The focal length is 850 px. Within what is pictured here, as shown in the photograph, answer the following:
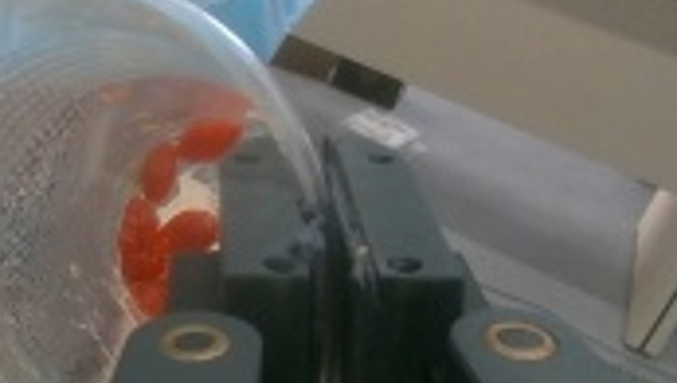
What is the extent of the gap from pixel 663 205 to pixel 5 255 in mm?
1899

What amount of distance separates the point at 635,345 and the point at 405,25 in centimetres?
73.5

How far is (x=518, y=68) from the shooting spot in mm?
1534

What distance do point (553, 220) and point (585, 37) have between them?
65.0cm

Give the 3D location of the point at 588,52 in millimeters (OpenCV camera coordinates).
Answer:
(415, -235, 1484)

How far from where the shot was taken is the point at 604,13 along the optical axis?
144.9 cm

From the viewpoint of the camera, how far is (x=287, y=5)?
0.229 meters

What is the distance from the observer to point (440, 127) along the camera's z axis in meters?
2.262

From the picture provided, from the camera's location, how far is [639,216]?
2.183 meters

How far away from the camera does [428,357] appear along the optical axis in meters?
0.078

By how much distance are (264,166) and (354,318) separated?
0.031 meters

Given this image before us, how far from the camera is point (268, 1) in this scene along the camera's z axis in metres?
0.214

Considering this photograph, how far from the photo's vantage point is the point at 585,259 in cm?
191.3

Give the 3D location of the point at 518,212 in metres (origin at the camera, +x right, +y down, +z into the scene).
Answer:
(0.399, 0.046, 2.004)

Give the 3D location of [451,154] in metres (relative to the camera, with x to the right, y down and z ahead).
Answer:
(0.271, -0.094, 2.148)

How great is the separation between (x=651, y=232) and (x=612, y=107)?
51.0 cm

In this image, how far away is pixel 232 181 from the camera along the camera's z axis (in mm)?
97
